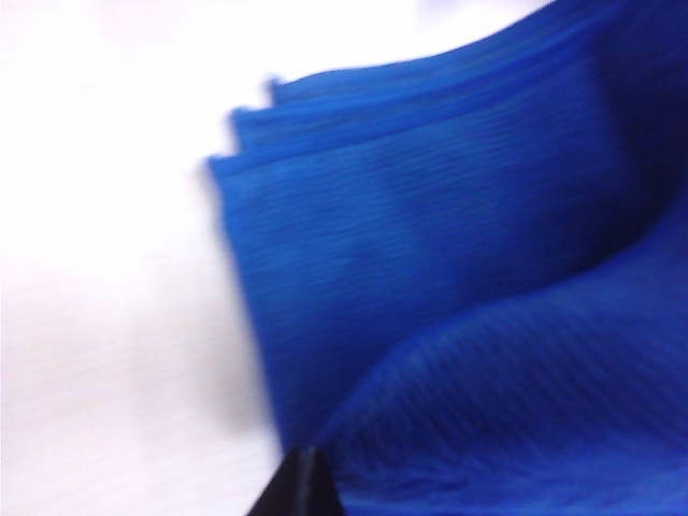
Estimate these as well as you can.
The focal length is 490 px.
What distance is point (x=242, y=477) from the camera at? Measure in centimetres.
Roughly 13.4 cm

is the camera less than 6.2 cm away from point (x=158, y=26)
No

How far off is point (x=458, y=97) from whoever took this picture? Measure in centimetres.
Roughly 15.6 cm

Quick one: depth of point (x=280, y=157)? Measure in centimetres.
Roughly 13.9 cm

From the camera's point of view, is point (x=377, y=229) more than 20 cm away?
No

